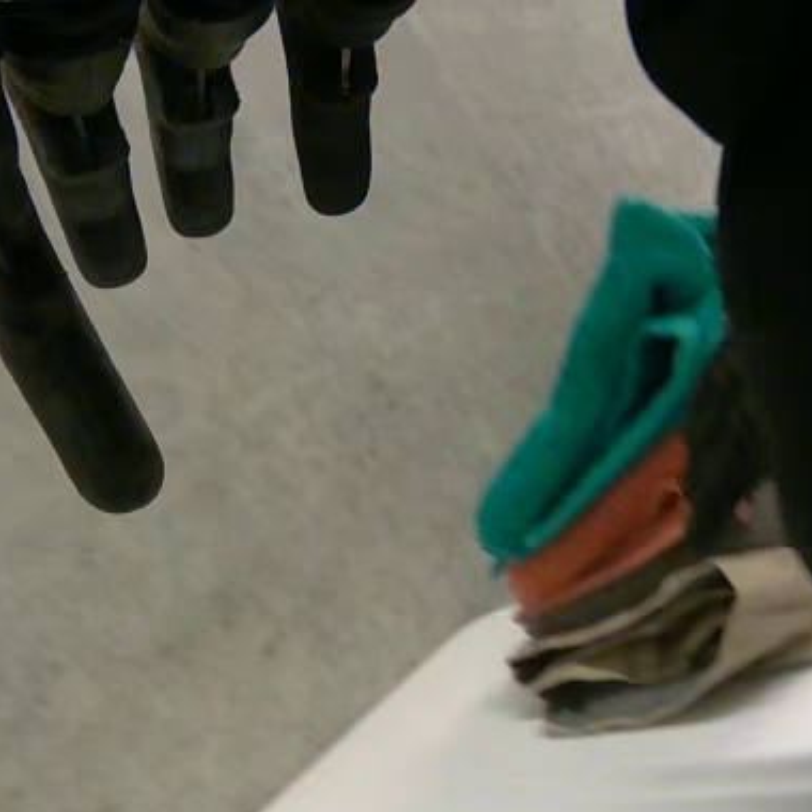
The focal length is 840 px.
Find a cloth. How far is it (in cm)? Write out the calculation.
Position in the image: (646, 336)
Endpoints: (543, 545), (695, 215)
Size in the image = sqrt((695 - 543)^2 + (545 - 215)^2) = 363 px
True size ≈ 19.0 cm
Depth = focal length * true size / size in the image = 840 * 19.0 / 363 = 44.0 cm
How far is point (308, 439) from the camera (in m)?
0.849
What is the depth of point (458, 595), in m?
0.914
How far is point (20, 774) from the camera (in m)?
0.595
